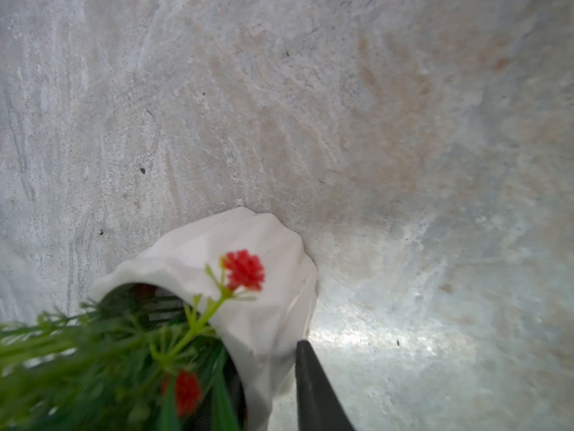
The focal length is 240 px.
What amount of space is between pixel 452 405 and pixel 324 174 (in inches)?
4.63

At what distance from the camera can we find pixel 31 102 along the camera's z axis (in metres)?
0.178

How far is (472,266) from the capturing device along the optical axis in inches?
4.11

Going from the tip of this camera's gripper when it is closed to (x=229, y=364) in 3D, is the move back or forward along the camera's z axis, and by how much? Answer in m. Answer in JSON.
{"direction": "back", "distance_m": 0.023}

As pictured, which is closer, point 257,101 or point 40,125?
point 257,101

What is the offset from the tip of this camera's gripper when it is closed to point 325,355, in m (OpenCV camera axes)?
(0.024, 0.020, 0.038)

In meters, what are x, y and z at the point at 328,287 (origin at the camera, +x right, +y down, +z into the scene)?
(0.021, 0.035, 0.126)

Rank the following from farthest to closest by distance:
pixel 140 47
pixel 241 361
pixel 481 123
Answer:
1. pixel 140 47
2. pixel 481 123
3. pixel 241 361

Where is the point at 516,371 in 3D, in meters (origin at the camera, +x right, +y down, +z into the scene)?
(0.097, 0.061, 0.106)

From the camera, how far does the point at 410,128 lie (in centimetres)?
10.3

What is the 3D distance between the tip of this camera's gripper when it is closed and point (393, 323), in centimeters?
5.9

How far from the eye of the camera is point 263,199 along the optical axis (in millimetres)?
130

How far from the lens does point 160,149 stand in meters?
0.146

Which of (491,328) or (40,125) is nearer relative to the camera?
(491,328)

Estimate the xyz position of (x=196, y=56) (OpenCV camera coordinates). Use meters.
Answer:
(-0.049, -0.080, 0.128)

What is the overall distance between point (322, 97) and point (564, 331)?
0.131 metres

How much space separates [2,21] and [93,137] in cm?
11.8

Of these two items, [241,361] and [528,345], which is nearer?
[241,361]

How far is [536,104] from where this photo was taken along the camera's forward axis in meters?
0.090

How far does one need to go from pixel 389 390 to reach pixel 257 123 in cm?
14.4

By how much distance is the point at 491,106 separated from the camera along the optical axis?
0.093m

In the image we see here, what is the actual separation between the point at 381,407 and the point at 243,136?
0.495ft

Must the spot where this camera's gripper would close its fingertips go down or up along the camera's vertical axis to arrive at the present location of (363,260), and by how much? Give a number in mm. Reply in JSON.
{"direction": "up", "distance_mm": 31}

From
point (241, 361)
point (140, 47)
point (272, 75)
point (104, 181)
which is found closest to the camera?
point (241, 361)

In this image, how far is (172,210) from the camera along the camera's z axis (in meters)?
0.152

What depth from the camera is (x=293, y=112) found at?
0.117 metres

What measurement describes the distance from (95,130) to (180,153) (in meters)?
0.074
